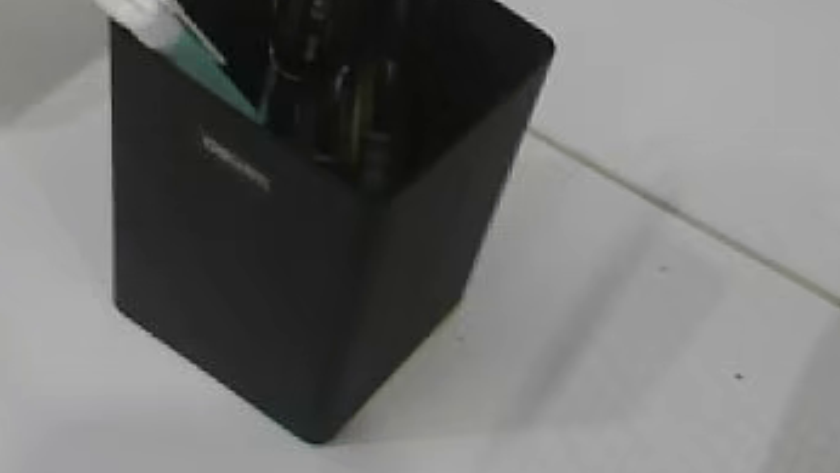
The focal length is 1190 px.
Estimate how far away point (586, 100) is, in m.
0.430
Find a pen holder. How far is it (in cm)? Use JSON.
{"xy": [294, 282], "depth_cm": 27.4}
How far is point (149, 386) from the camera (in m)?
0.321
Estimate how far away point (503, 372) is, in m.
0.353
